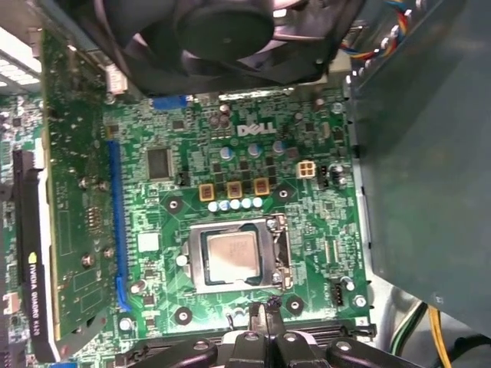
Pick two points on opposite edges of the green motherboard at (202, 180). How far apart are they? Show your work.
Actual size ≈ 17.9 cm
Opposite edges: (53, 204), (351, 158)
Size in the image = √((351 - 53)² + (204 - 158)²) = 302 px
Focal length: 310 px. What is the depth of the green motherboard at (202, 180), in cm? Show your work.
Depth = focal length × actual size / size in the image = 310 × 17.9 / 302 = 18.4 cm
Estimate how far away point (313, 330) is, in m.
0.199
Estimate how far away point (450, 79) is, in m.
0.117
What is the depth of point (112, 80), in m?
0.189
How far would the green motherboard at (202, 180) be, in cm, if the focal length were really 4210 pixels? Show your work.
Depth = focal length × actual size / size in the image = 4210 × 17.9 / 302 = 249.5 cm
